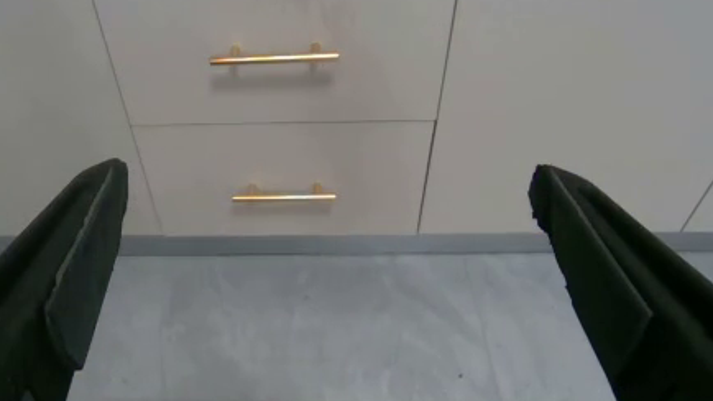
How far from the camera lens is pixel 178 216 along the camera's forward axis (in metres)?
0.84

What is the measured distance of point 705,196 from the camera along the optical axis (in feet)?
2.98

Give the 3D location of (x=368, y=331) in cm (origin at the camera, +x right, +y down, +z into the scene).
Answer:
(1.6, 20.0, 82.8)

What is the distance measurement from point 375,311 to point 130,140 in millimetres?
452

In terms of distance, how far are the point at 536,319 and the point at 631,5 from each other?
1.498 feet

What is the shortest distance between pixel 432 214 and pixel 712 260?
18.78 inches

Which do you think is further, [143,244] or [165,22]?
[143,244]

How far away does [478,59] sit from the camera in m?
0.68

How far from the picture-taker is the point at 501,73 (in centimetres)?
69.6

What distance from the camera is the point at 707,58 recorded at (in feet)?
2.33

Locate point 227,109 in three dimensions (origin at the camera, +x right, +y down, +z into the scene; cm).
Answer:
(-17.3, -12.1, 69.3)

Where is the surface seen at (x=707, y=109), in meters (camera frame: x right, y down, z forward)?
(0.468, -0.124, 0.771)

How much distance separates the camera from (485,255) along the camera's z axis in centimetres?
92.9

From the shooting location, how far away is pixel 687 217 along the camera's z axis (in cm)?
94.4

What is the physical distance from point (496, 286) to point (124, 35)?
66.5cm

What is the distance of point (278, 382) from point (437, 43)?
20.21 inches

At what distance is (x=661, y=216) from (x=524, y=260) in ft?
0.77

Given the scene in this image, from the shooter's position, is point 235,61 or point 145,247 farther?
point 145,247

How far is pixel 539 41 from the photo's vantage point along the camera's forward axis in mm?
669

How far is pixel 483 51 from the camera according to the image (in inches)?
26.43
